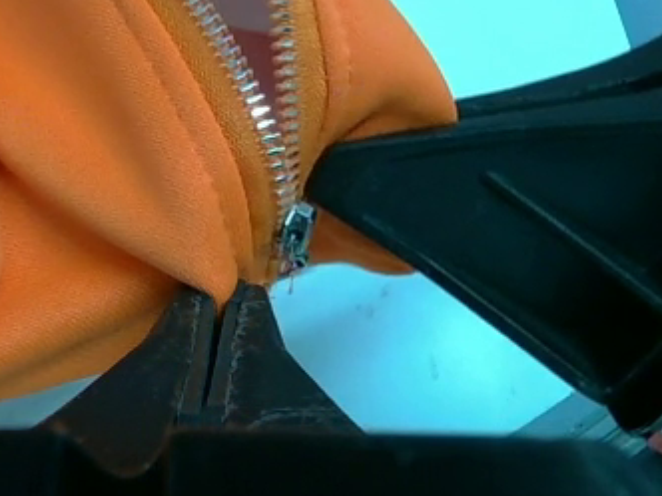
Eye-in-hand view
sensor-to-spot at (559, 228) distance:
6.5 inches
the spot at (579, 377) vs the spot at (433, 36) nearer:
the spot at (579, 377)
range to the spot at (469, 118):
6.4 inches
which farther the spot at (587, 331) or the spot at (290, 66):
the spot at (587, 331)
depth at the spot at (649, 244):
6.6 inches
